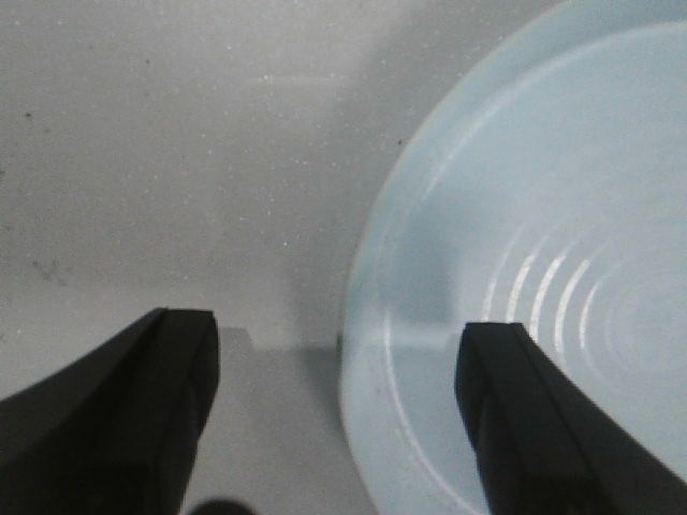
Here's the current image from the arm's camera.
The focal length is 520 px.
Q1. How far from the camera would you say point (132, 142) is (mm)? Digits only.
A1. 138

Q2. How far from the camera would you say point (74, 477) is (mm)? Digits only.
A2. 65

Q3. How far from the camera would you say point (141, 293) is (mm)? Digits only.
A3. 146

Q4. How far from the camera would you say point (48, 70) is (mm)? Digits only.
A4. 134

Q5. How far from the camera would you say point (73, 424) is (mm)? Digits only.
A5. 71

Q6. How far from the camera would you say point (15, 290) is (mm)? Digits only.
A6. 145

